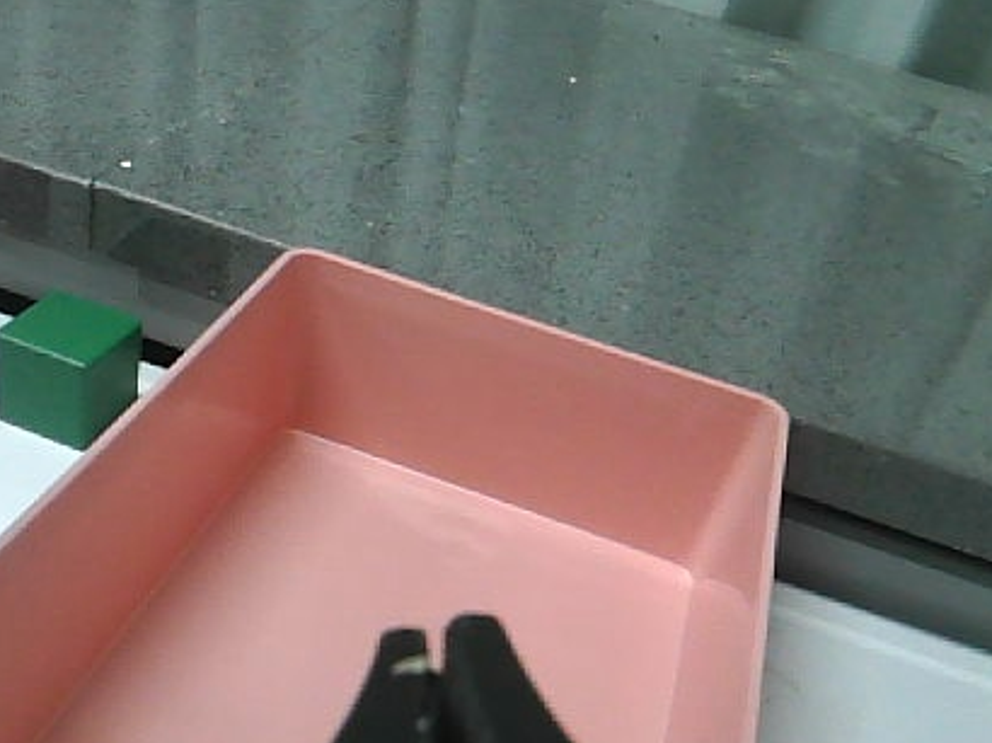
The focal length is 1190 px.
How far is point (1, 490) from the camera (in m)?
0.54
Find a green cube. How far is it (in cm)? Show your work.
Position in the image: (66, 356)
Edges: (45, 433), (84, 301)
Size in pixels = sqrt((84 - 45)^2 + (433 - 301)^2) = 138 px
Actual size: about 6.6 cm
Distance from the camera = focal length * actual size / size in pixels = 1190 * 6.6 / 138 = 56.9 cm
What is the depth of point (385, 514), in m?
0.56
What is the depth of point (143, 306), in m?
0.62
